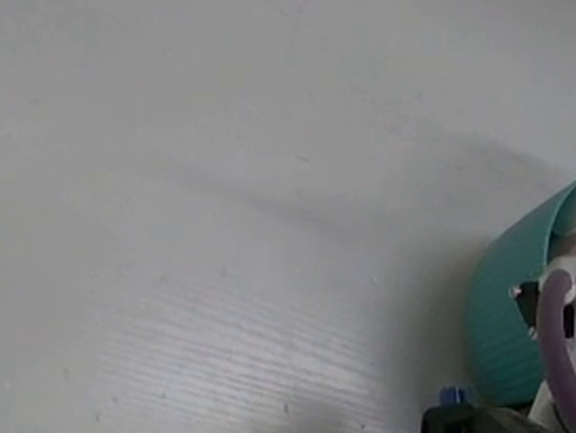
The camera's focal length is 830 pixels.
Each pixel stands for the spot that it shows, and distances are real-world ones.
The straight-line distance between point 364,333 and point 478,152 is 15.3 centimetres.
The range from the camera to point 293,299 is 44.9 centimetres.
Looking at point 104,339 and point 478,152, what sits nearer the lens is point 104,339.
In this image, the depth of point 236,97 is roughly 48.8 centimetres.
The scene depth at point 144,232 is 43.4 centimetres.
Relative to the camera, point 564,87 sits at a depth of 58.8 centimetres.
